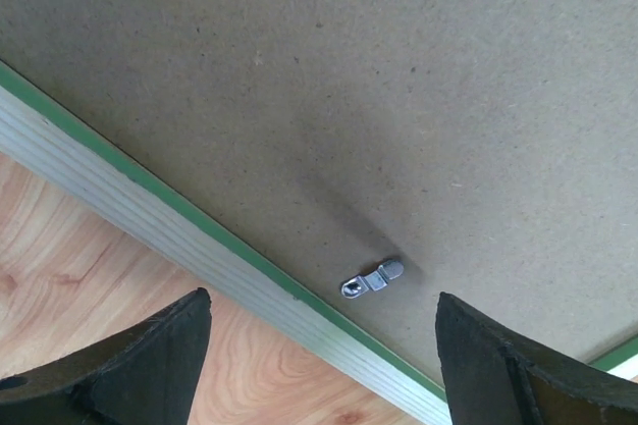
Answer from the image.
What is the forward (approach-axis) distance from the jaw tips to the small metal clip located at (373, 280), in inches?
0.5 in
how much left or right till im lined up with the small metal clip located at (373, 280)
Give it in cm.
1.9 cm right
